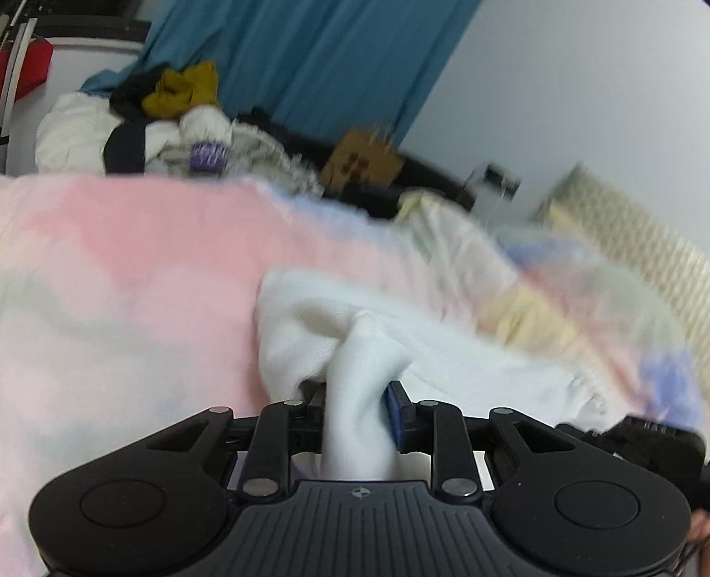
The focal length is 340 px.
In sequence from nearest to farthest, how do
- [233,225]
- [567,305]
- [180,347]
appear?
[180,347] < [233,225] < [567,305]

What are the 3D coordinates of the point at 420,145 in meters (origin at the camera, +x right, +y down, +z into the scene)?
(0.366, -0.810, 1.761)

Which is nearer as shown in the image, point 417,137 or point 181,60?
point 181,60

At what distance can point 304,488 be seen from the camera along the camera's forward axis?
0.059m

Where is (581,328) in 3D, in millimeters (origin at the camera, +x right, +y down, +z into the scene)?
(457, 75, 569)

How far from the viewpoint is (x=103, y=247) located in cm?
24.7

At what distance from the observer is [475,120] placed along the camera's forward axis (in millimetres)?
1541

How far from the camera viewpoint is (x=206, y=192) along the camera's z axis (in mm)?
377

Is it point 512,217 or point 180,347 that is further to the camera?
point 512,217

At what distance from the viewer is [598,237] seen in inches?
43.22

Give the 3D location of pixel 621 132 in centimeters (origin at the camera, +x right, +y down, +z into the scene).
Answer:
(119.6, -73.0, 104.7)

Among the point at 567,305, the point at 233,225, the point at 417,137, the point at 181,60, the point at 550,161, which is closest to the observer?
the point at 233,225

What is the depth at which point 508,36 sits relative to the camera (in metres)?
1.339

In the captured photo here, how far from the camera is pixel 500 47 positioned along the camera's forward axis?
1.384m

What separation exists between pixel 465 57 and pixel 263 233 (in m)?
1.851

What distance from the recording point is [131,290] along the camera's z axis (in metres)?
0.240

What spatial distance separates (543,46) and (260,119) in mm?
1486

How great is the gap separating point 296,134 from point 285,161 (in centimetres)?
52.2

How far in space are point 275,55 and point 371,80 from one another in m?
0.531

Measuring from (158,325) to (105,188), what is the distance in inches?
8.01

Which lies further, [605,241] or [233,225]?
[605,241]

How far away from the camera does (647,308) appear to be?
1.892 ft

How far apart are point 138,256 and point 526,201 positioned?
1577 millimetres
